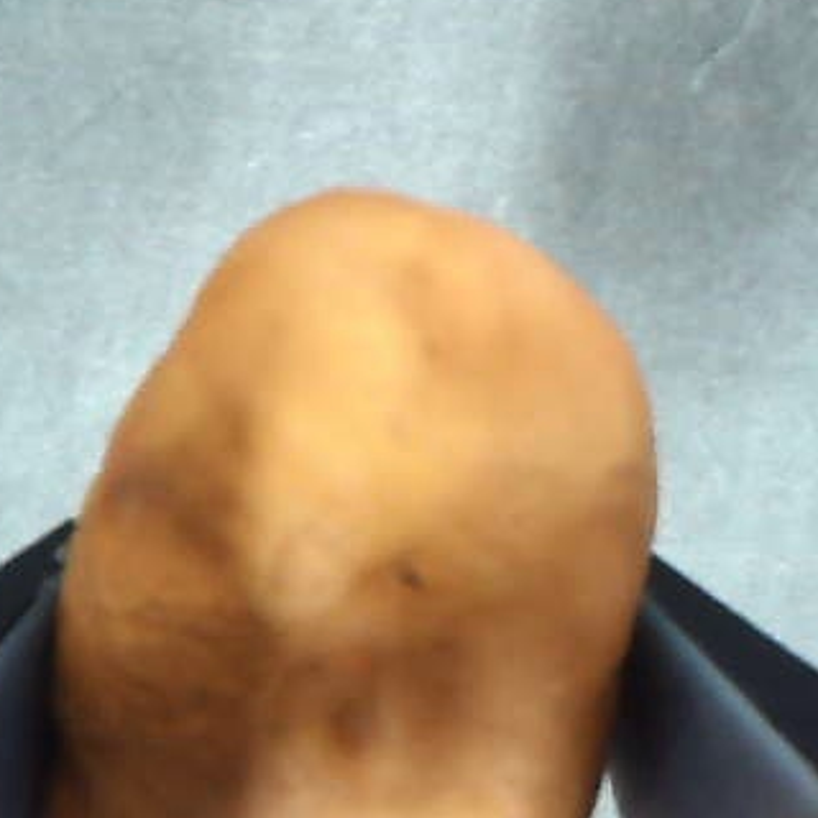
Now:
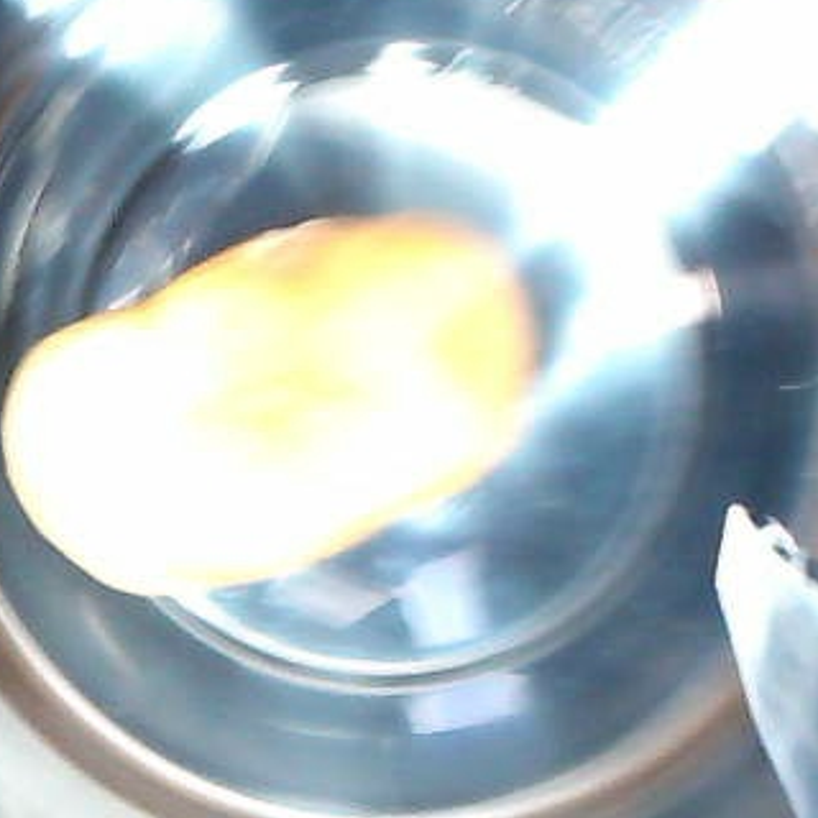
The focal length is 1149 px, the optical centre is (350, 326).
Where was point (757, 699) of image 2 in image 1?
on the gripper
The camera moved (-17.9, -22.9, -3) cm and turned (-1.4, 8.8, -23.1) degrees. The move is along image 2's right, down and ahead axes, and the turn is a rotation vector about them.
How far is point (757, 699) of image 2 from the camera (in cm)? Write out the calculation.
Same point in image 1: it moves with the camera, so can't triangulate
Estimated depth ≈ 9.3 cm
